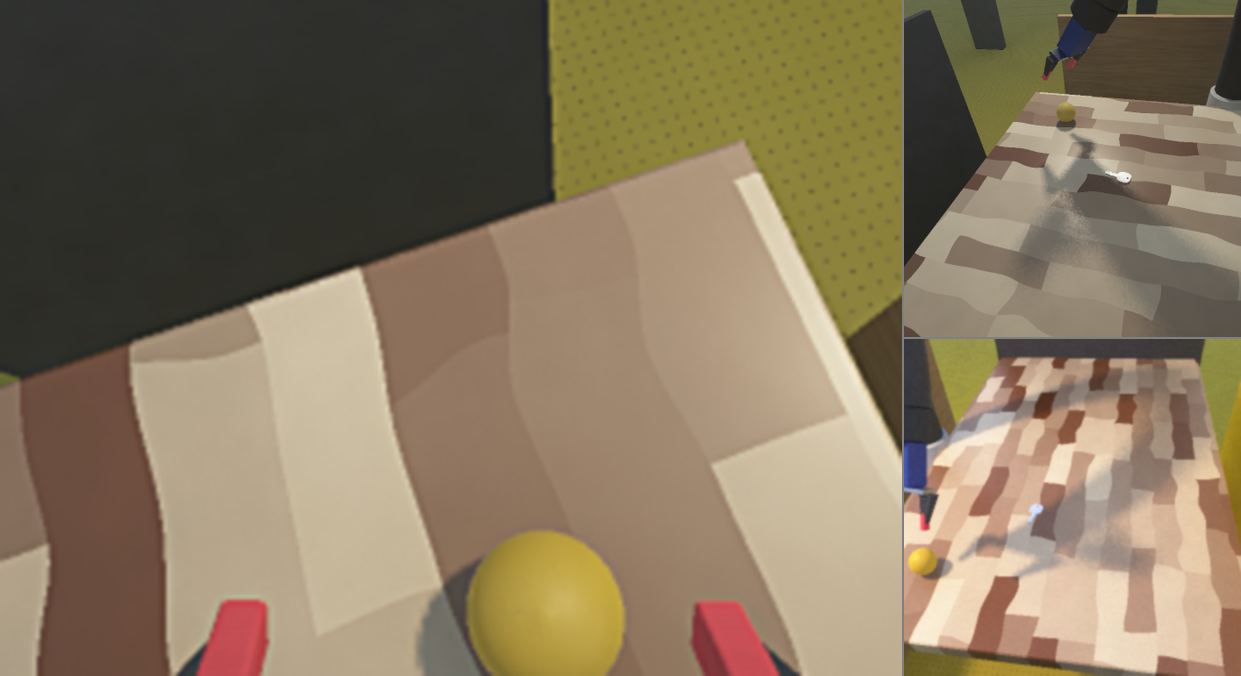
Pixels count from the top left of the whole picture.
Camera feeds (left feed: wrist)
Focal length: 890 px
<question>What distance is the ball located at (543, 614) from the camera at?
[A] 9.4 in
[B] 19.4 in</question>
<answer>A</answer>
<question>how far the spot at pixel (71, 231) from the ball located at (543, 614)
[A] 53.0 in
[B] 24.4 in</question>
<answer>B</answer>
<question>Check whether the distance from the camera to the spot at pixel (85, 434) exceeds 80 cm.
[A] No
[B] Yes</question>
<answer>A</answer>
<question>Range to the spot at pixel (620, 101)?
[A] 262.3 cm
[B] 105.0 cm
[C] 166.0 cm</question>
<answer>B</answer>
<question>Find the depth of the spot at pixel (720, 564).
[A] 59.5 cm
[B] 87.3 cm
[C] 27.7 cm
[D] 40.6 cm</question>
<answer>C</answer>
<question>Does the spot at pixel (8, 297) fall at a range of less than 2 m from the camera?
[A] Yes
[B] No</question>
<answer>A</answer>
